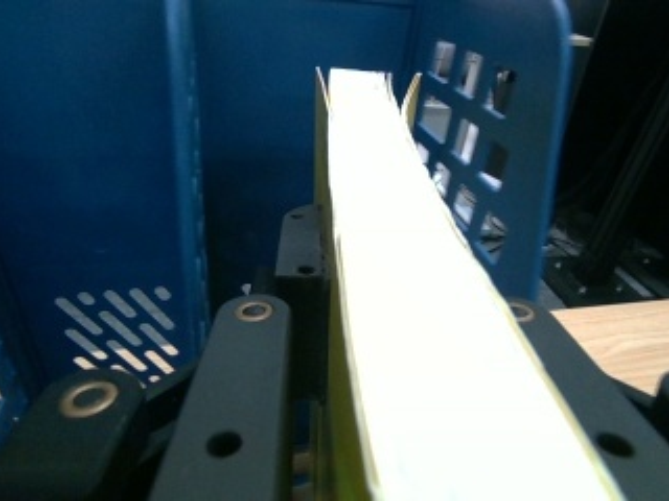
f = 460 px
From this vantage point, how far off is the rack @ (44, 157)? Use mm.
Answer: The camera is 163 millimetres from the rack @ (44, 157).
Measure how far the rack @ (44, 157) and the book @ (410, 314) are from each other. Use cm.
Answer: Just about 15.5 centimetres.
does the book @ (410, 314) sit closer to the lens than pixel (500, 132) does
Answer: yes
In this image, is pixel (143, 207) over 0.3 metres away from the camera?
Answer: no
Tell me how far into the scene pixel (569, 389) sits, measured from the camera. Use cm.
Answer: 6.4 centimetres from the camera.
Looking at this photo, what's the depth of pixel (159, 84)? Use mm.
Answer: It's about 158 millimetres away.
